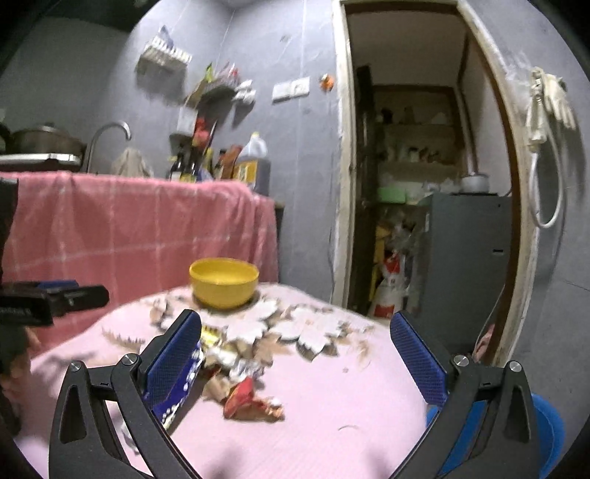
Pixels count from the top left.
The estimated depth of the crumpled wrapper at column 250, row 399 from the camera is 0.16 m.
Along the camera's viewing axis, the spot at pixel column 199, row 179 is 0.79 m out.
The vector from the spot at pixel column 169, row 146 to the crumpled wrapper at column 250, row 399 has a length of 1.08 m.
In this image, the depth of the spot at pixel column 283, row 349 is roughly 0.29 m.
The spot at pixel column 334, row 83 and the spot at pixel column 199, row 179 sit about 0.65 m from each other.
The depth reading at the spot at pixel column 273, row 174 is 0.86 m.
